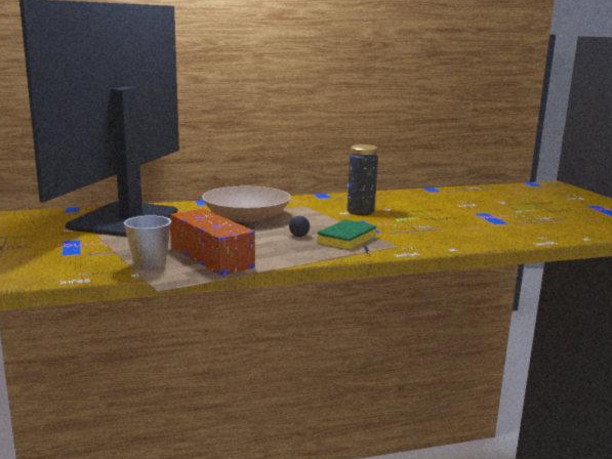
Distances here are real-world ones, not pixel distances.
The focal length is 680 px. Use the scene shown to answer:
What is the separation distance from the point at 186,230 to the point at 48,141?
0.284 m

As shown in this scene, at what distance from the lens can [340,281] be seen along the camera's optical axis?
2007mm

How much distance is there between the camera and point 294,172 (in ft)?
6.126

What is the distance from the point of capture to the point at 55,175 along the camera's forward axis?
1213mm

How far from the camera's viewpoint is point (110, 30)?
52.76 inches

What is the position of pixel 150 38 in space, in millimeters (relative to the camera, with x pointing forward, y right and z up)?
(1496, -341, 418)

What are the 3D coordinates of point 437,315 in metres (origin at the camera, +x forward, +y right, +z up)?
(2.145, 0.408, -0.267)

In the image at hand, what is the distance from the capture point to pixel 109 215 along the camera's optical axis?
1.460m

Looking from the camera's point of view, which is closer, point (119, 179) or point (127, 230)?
point (127, 230)

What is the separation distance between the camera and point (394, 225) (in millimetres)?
1479

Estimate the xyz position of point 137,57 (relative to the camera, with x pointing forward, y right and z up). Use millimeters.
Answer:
(1453, -358, 365)

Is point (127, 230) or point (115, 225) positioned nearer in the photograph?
point (127, 230)

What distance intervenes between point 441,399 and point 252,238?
1.309 m

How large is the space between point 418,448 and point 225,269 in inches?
54.95

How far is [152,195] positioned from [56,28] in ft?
2.106

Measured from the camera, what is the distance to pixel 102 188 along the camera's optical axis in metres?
1.719

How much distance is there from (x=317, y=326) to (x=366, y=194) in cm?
62.4

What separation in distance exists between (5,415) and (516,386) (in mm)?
1926

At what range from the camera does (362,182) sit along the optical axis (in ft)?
4.998

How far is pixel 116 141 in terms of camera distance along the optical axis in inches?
54.74

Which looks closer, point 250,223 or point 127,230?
point 127,230
